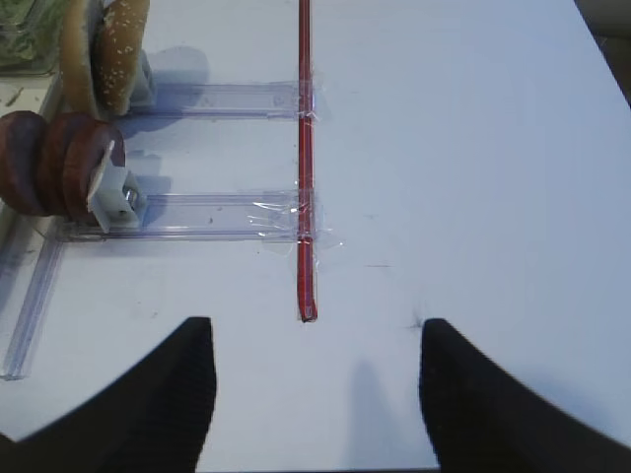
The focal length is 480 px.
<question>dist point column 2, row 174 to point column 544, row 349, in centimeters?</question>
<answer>29.4cm</answer>
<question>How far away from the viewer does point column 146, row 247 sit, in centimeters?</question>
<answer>29.0cm</answer>
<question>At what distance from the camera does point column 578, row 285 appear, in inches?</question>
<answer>11.1in</answer>
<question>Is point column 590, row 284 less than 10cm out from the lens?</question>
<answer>no</answer>
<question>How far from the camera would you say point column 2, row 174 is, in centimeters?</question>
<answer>24.2cm</answer>
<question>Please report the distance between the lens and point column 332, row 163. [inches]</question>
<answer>13.0in</answer>
